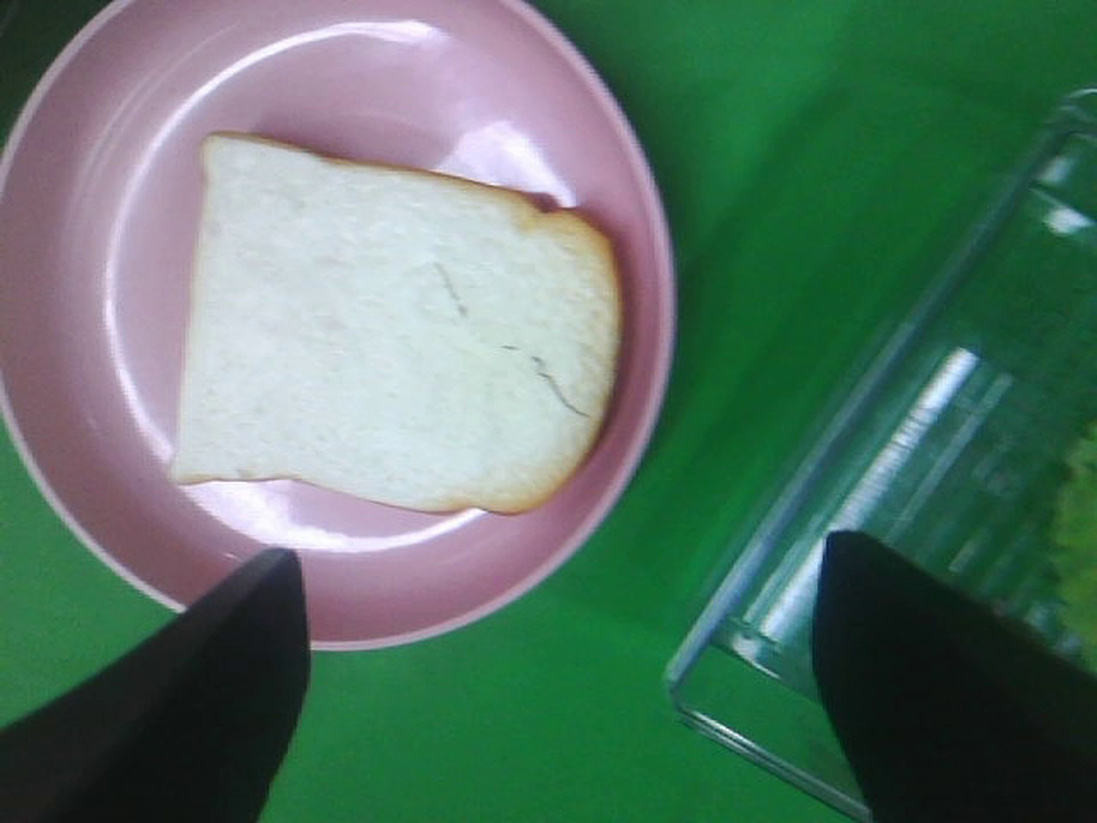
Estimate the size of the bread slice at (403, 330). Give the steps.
Physical size ≈ 12.6 cm
Edge pixels: (193, 306), (615, 355)
Apparent size = √((615 - 193)² + (355 - 306)²) = 425 px
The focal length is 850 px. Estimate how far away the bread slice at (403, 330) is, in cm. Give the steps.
Distance from the camera = focal length × physical size / apparent size = 850 × 12.6 / 425 = 25.2 cm
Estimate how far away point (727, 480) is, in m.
0.275
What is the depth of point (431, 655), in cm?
29.4
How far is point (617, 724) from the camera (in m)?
0.293
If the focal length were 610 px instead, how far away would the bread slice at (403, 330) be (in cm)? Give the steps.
Distance from the camera = focal length × physical size / apparent size = 610 × 12.6 / 425 = 18.1 cm
